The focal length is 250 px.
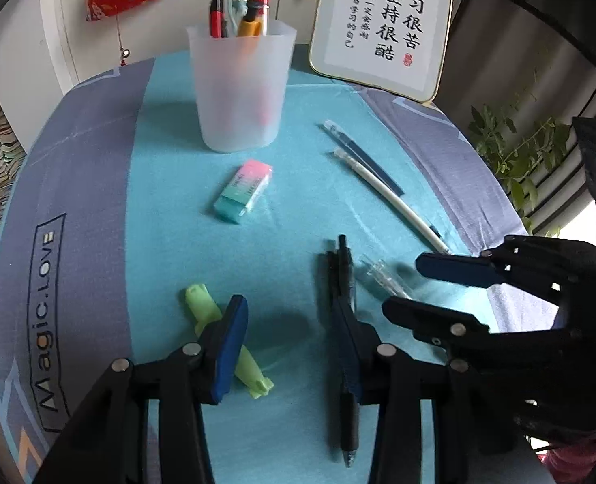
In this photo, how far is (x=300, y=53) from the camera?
302mm

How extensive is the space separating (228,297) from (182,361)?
2.42 inches

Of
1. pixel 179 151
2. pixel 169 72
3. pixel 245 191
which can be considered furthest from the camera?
pixel 169 72

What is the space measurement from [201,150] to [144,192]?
0.056m

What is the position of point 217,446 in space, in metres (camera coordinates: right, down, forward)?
(-0.041, 0.105, 0.091)

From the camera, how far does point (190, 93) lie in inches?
8.48

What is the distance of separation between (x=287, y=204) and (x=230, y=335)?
10.1cm

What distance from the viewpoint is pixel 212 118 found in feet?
0.499

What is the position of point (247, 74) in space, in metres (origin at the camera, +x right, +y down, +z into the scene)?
(-0.031, -0.103, 0.125)

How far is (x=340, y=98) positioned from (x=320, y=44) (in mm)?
89

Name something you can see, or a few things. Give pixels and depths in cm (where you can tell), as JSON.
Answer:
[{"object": "cup", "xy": [242, 93], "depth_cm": 13.7}, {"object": "plant", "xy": [512, 153]}, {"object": "black pen", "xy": [349, 422], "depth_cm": 10.3}, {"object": "green marker", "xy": [201, 303], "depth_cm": 12.0}, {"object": "blue pen", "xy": [363, 155], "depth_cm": 19.7}, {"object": "worktop", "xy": [89, 177], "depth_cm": 14.9}]

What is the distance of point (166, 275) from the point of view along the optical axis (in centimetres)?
12.9

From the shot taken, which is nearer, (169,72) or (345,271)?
(345,271)

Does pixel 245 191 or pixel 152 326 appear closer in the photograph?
pixel 152 326

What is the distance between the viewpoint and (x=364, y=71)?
0.262 metres

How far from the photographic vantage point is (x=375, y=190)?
0.186m

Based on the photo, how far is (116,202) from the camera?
0.144 metres

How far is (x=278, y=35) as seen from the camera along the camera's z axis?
10.8 cm
